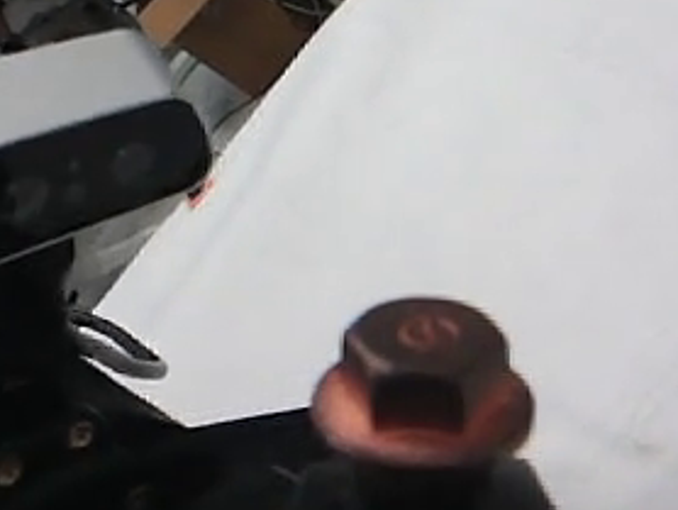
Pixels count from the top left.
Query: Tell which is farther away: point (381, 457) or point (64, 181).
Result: point (64, 181)
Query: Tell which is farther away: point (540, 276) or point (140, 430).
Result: point (540, 276)
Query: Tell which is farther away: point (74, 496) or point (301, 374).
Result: point (301, 374)
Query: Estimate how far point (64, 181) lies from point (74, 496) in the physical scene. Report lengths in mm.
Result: 43 millimeters
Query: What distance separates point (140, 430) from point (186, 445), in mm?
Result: 7 millimeters
